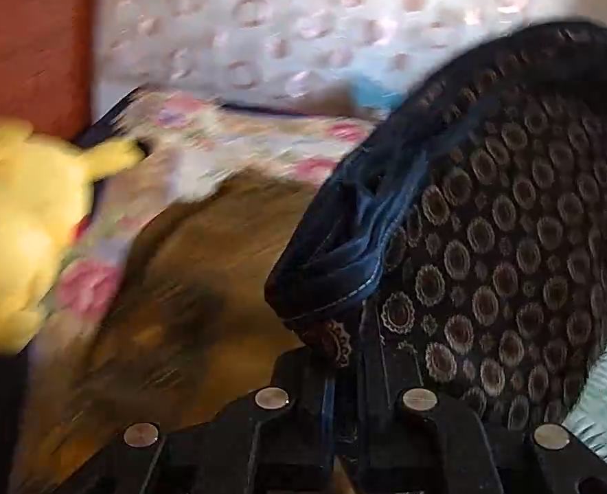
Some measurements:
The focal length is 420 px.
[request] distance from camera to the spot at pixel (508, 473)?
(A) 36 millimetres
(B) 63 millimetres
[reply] (B) 63 millimetres
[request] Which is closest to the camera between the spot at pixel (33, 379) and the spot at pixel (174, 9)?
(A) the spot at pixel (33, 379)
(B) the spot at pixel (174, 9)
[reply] (A) the spot at pixel (33, 379)
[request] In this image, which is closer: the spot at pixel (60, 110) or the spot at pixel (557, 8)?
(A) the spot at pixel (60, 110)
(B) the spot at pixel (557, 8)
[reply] (A) the spot at pixel (60, 110)
